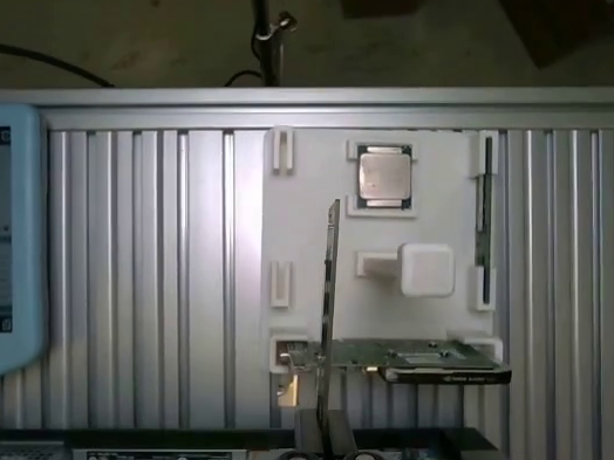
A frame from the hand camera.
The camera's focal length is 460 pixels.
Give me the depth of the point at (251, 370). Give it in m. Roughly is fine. approx. 0.39 m
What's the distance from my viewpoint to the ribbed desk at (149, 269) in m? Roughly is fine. approx. 0.39 m
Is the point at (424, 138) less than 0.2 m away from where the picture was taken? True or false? false
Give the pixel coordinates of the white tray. (429, 189)
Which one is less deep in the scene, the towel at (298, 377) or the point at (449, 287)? This photo doesn't show any towel.
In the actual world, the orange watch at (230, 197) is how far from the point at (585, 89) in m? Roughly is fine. This image doesn't seem to have an orange watch in it.
